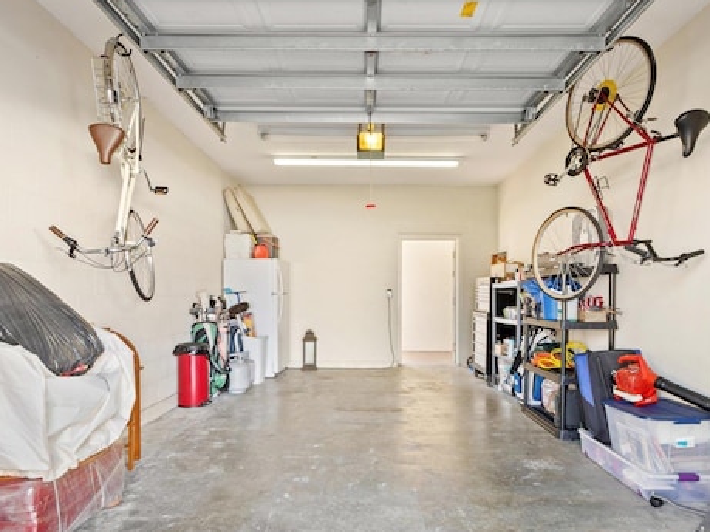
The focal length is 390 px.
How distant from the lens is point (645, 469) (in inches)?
82.1

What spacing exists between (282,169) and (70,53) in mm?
2904

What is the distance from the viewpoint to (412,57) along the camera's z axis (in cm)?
276

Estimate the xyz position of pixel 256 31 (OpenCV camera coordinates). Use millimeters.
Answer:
(-610, -1446, 2538)

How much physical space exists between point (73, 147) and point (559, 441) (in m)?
4.12

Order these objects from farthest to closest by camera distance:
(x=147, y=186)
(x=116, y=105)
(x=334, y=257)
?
(x=334, y=257)
(x=147, y=186)
(x=116, y=105)

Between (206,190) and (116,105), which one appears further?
(206,190)

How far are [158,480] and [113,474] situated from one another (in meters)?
0.39

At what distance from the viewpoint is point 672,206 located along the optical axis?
2487mm

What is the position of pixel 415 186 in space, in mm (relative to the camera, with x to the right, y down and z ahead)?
(975, -1245, 6224)

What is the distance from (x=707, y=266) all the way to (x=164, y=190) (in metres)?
3.96

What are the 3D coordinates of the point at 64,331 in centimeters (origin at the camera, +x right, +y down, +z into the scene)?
(-145, 34, 197)

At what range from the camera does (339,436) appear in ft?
10.0

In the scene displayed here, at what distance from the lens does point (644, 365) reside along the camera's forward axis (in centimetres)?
237

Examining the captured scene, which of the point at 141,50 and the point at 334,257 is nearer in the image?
the point at 141,50

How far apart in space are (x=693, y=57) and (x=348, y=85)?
2.21 meters

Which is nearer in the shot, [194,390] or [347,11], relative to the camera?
[347,11]

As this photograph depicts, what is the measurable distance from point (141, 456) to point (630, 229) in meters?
3.88

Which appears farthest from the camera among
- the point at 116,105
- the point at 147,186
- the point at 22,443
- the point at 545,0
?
the point at 147,186

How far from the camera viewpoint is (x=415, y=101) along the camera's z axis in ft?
10.9

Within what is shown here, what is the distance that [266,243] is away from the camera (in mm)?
5684

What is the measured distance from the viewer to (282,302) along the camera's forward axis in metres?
5.57

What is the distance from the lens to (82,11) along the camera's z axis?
101 inches
